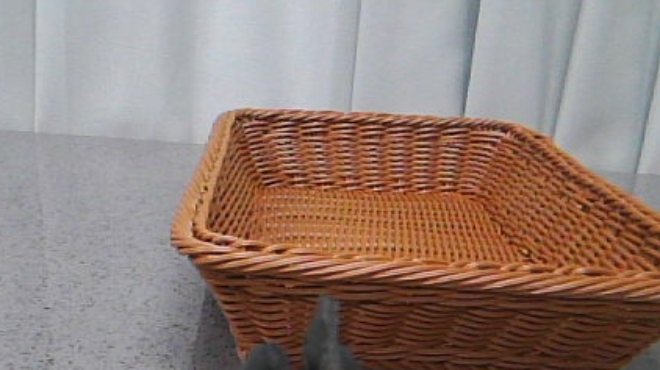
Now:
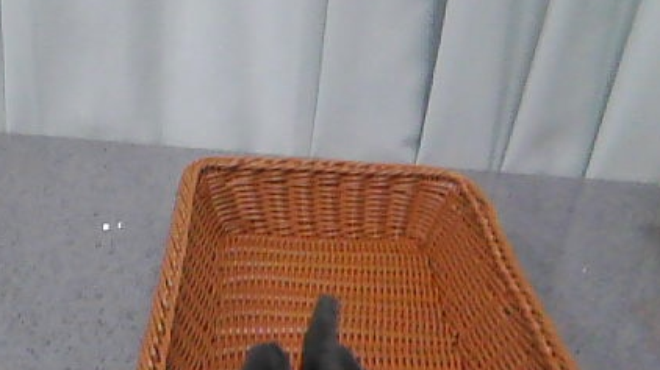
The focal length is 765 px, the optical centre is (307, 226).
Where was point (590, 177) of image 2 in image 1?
[643, 170]
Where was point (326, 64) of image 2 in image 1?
[361, 52]
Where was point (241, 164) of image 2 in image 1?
[278, 114]
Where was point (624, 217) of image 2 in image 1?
out of view
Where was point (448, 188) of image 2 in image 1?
[499, 136]
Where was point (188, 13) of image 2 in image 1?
[222, 4]
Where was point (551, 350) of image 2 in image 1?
[647, 216]
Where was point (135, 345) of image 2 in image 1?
[168, 261]
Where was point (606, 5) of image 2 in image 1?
out of view
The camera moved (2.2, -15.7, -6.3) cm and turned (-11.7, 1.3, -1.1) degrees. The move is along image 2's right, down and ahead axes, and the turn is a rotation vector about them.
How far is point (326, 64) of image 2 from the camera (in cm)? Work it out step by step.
Same point in image 1: (361, 52)
Lens distortion: small
Corrected for the turn = (361, 52) rotated by (11.7, -1.3, 1.1) degrees = (352, -121)
Shift in y = -121 - 64 = -185 px
Pixels from centre = -121 - 226 = -347 px
Depth = (focal length * move down - pixels from centre * move ahead) / shift = (765 * (-15.7) - (-347) * (-6.3)) / (-185) = (-12010.5 - 2186.1) / (-185) = -14196.6 / (-185) = 76.7 cm
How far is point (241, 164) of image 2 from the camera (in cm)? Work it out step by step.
Same point in image 1: (278, 114)
Lens distortion: small
Corrected for the turn = (278, 114) rotated by (11.7, -1.3, 1.1) degrees = (262, -54)
Shift in y = -54 - 164 = -218 px
Pixels from centre = -54 - 226 = -280 px
Depth = (focal length * move down - pixels from centre * move ahead) / shift = (765 * (-15.7) - (-280) * (-6.3)) / (-218) = (-12010.5 - 1764) / (-218) = -13774.5 / (-218) = 63.2 cm
